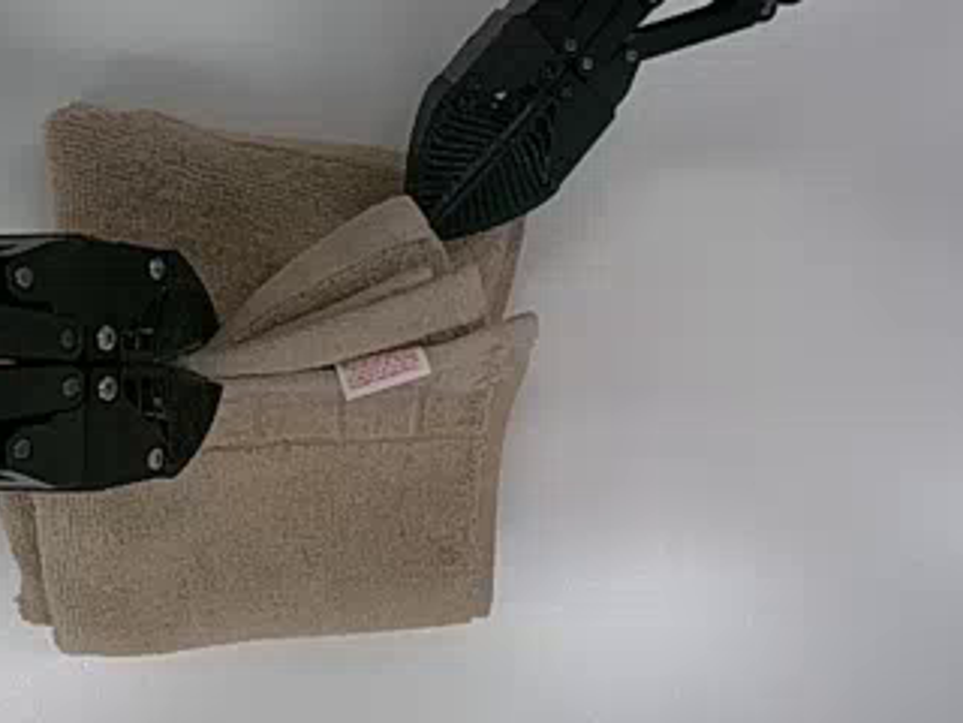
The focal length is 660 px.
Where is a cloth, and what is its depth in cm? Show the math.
Pixel: (317, 534)
Edges: (232, 639), (305, 142)
Size in the image = √((305 − 232)² + (639 − 142)²) = 502 px
Actual size ≈ 20.5 cm
Depth = focal length × actual size / size in the image = 660 × 20.5 / 502 = 27.0 cm
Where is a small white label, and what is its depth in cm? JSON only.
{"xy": [371, 375], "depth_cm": 23.7}
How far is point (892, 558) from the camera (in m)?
0.401
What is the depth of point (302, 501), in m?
0.267
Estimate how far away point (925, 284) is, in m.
0.358
